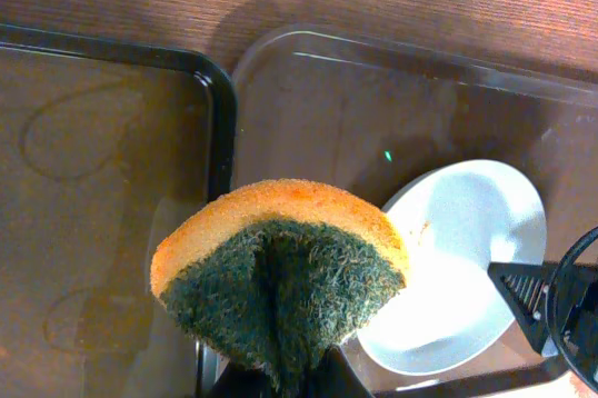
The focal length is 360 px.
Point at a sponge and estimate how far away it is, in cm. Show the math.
Pixel: (280, 268)
Edge pixels: (205, 342), (352, 195)
Size in the image = sqrt((352 - 205)^2 + (342 - 195)^2) = 208 px
Actual size: about 4.5 cm
Distance from the camera = focal length * actual size / size in the image = 360 * 4.5 / 208 = 7.8 cm
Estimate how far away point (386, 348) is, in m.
0.310
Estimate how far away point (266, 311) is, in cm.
7.5
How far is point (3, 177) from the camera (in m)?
0.191
